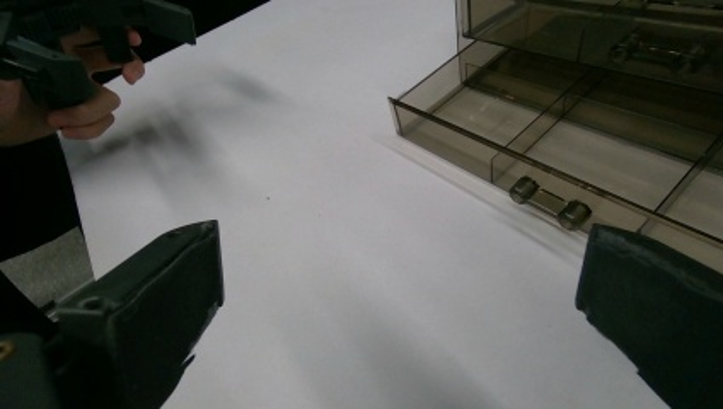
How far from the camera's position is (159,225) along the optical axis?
0.855 ft

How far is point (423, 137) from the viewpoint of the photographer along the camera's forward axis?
23.2cm

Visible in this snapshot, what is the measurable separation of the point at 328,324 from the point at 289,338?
0.02m

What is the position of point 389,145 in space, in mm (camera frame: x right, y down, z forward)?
(20, -41, 253)

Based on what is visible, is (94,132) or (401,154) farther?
(94,132)

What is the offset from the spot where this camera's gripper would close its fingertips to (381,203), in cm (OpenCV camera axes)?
(0.3, -0.9, 10.7)

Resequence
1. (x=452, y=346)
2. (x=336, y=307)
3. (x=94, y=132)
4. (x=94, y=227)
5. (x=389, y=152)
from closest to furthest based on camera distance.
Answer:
(x=452, y=346) → (x=336, y=307) → (x=389, y=152) → (x=94, y=227) → (x=94, y=132)

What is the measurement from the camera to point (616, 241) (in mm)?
77

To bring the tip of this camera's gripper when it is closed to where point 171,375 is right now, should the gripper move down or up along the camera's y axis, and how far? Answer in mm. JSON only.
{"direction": "down", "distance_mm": 22}

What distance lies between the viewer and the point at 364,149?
0.26 metres

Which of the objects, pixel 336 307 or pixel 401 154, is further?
pixel 401 154

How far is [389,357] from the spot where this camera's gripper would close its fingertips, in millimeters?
75

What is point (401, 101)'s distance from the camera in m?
0.23

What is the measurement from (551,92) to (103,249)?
314mm

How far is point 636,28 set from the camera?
0.544 ft

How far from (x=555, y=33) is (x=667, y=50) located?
5.3cm

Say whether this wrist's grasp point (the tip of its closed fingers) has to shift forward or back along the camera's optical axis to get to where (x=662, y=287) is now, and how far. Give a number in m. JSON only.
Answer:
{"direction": "back", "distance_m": 0.044}

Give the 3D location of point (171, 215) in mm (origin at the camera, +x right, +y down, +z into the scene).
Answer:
(-136, 7, 265)

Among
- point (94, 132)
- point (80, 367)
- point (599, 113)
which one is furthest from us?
point (94, 132)

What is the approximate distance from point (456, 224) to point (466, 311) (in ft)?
0.16

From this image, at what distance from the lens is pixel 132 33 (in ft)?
0.93

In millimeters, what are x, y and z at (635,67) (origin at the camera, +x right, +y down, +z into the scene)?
(131, -66, 174)

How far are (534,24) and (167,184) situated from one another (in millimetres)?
278

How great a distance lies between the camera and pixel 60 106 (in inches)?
10.91

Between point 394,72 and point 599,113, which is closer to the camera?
point 599,113

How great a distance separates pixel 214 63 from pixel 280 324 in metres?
0.36

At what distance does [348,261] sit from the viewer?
0.20 metres
